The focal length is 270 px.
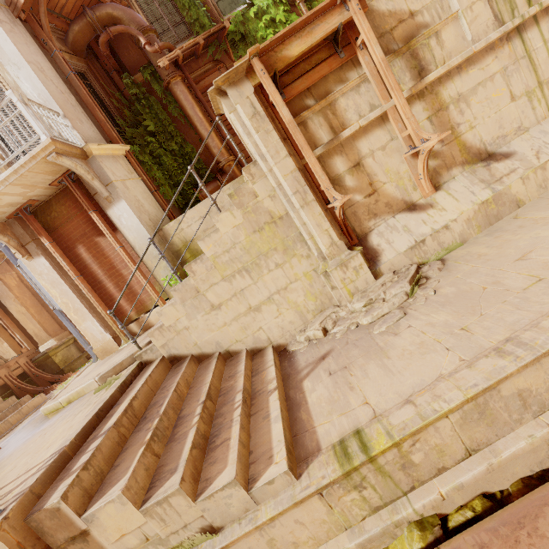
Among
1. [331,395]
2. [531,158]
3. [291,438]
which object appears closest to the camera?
[291,438]

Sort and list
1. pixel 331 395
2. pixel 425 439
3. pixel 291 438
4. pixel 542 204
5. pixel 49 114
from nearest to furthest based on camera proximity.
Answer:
1. pixel 425 439
2. pixel 291 438
3. pixel 331 395
4. pixel 542 204
5. pixel 49 114

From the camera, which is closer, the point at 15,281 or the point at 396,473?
the point at 396,473

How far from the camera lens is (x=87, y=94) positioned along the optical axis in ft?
23.9

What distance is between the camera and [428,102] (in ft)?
16.5

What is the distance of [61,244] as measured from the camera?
24.9 feet

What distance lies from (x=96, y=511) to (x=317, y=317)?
398 centimetres

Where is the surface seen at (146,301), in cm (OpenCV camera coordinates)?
(-370, 78, 793)

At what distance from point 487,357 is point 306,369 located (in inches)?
95.9

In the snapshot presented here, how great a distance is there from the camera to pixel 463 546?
86.6 inches

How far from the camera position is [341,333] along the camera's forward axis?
4.72 meters

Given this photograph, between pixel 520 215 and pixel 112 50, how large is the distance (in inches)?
464

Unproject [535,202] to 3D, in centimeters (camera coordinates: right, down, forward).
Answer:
(468, -130, 492)

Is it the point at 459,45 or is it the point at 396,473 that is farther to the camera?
the point at 459,45

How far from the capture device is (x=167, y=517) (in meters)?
2.67

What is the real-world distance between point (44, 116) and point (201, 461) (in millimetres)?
7601

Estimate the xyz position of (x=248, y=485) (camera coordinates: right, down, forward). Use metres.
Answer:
(-0.26, 2.12, 2.76)

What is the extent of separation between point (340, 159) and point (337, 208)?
42.8 inches

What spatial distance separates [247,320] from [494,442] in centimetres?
389

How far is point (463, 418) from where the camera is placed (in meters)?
2.59

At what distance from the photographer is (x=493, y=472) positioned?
2.71m

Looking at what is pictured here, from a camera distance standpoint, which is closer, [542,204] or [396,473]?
[396,473]

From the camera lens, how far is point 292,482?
270 centimetres
